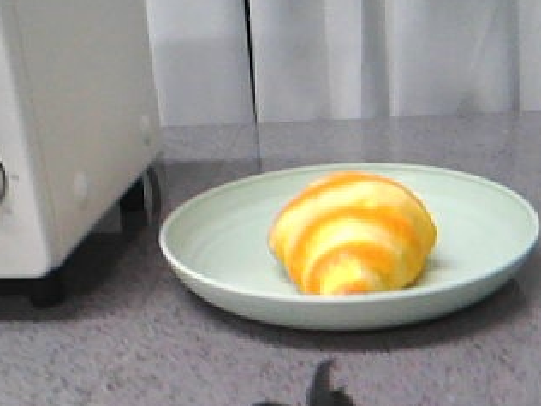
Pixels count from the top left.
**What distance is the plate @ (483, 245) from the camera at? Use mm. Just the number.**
446

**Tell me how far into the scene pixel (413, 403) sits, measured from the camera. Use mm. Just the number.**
326

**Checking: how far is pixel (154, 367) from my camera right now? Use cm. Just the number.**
36.8

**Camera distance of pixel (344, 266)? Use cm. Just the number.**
37.6

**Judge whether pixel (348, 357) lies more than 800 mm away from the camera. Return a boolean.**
false

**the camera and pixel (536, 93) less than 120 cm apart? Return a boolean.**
true

